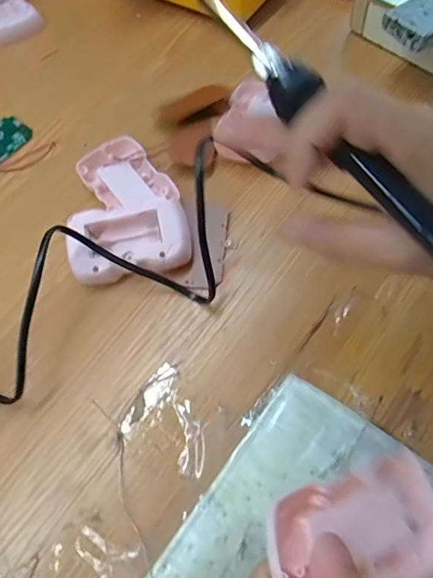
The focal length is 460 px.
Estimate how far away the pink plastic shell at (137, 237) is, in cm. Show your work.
Opposite edges: (66, 251), (190, 233)
True span ≈ 9.2 cm
Span in the image = √((190 − 66)² + (251 − 233)²) = 125 px
Distance = focal length × true span / span in the image = 460 × 9.2 / 125 = 33.9 cm
